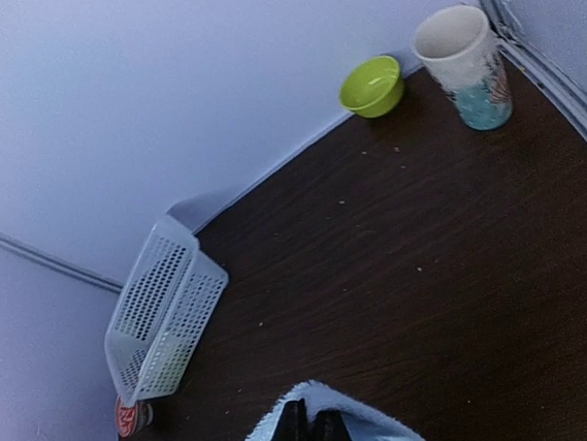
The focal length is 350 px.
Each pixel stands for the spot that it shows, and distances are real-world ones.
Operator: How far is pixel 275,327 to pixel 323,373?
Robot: 11.7 centimeters
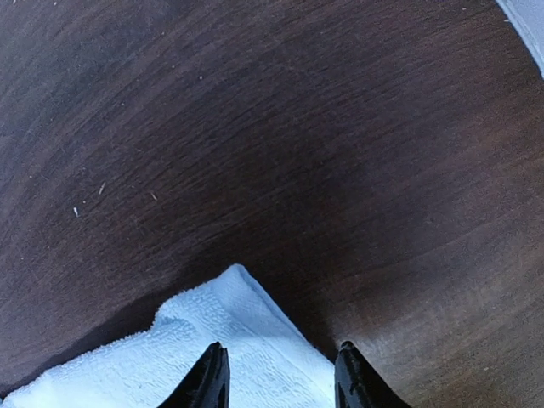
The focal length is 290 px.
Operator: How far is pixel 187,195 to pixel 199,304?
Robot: 4.6 centimeters
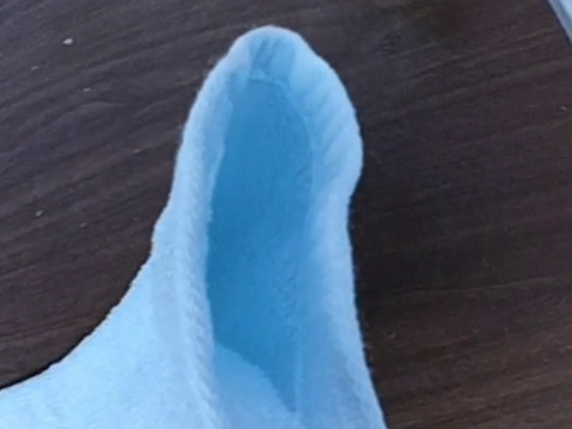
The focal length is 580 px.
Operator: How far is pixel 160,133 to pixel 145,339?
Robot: 12.7 centimeters
